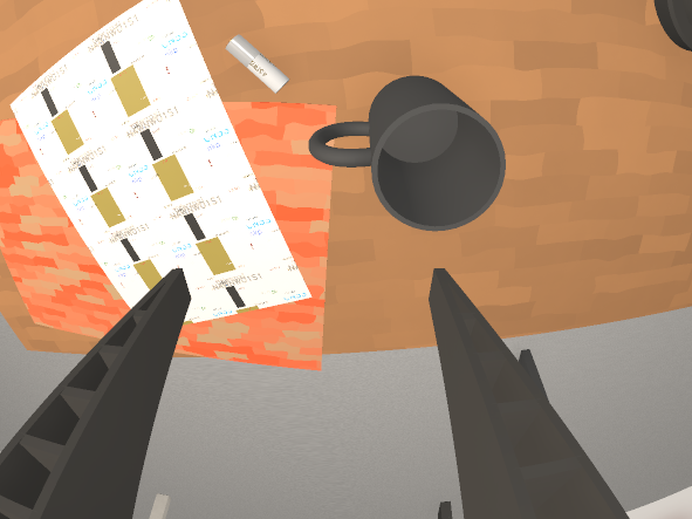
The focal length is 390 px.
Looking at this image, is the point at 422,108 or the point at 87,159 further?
the point at 87,159

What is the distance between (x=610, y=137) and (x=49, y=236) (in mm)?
557

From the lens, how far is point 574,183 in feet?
0.949

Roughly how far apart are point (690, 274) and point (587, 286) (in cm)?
16.1

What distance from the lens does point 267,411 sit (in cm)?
168.1

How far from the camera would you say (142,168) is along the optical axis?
296mm

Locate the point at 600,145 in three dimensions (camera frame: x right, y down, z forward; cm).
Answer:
(21.3, -9.5, 26.8)

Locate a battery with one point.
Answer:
(257,63)

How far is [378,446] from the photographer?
1.830m

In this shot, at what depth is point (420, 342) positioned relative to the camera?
1.308 ft

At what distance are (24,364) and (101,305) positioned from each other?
2.180 m

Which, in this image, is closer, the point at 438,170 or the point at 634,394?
the point at 438,170

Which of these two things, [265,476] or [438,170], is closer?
[438,170]

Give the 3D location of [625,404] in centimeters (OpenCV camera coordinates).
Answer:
(154.8, 80.2, 165.7)

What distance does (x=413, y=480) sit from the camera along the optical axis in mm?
2084

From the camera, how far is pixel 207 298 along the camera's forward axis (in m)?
0.375

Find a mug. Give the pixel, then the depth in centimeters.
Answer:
(423,154), 28.0 centimeters

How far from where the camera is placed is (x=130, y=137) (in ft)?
0.920

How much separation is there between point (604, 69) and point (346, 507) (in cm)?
290.4
